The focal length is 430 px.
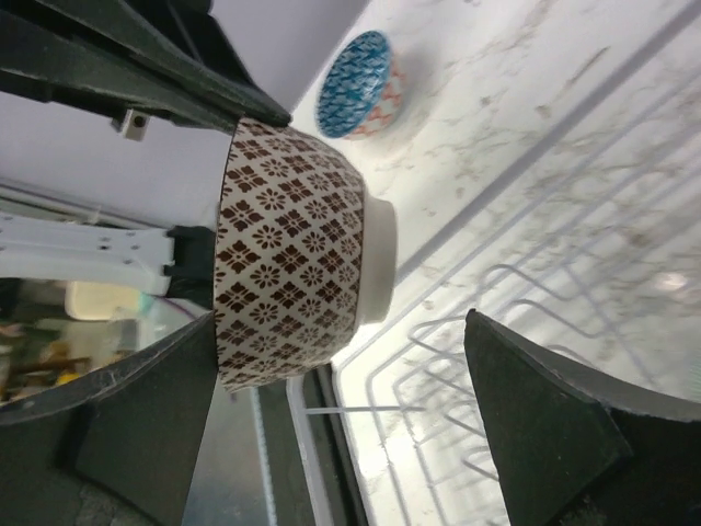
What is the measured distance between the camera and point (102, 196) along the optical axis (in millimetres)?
780

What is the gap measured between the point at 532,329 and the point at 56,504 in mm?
299

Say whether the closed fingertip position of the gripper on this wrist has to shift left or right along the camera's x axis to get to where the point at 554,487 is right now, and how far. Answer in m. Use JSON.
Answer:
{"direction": "right", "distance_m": 0.044}

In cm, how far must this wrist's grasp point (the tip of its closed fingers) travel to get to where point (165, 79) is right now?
10.8

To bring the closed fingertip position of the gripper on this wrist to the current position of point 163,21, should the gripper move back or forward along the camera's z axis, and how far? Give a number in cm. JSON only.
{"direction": "forward", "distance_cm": 2.5}

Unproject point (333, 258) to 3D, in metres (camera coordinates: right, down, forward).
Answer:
(-0.005, -0.002, 0.144)

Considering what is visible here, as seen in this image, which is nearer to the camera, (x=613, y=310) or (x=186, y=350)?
(x=186, y=350)

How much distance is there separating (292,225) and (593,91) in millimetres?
285

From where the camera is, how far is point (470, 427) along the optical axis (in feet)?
1.06

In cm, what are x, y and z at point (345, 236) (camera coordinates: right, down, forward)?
(-0.1, -1.0, 14.7)

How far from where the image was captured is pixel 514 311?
12.62 inches

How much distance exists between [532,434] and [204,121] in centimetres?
14.4

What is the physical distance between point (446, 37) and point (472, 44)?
0.136ft

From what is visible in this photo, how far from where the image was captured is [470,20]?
0.42m

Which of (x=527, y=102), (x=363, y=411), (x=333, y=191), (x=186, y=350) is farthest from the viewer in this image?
(x=363, y=411)

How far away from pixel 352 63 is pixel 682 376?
0.42 meters

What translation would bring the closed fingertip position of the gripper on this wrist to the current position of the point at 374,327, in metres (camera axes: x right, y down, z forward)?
(0.027, 0.042, 0.281)

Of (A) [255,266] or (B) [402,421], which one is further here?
(B) [402,421]

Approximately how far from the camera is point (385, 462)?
383mm

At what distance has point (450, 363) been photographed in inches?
13.91

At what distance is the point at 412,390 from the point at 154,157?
2.027 ft

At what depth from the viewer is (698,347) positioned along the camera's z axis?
0.23m

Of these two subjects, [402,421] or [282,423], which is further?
[282,423]

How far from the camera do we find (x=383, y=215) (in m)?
0.17

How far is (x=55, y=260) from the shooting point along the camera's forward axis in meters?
0.42

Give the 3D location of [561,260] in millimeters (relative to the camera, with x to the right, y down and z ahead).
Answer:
(150, -3, 301)

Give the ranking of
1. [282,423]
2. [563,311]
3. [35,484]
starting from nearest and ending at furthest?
1. [35,484]
2. [563,311]
3. [282,423]
